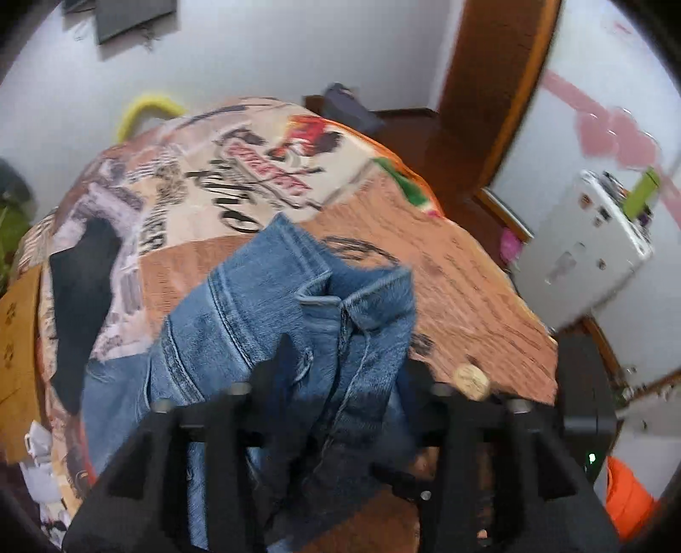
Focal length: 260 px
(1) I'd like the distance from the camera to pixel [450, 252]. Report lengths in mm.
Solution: The distance from the camera to pixel [450, 252] is 321 millimetres.
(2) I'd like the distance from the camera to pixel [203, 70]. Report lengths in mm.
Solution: The distance from the camera to pixel [203, 70] is 876 millimetres.
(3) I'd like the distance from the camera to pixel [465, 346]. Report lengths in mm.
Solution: The distance from the camera to pixel [465, 346] is 251 millimetres.
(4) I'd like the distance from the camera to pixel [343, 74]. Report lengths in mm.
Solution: The distance from the camera to pixel [343, 74] is 1329 millimetres.
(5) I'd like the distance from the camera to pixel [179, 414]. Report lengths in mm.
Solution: The distance from the camera to pixel [179, 414] is 62 millimetres.
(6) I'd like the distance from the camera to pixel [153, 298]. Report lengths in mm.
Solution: The distance from the camera to pixel [153, 298] is 246 millimetres.
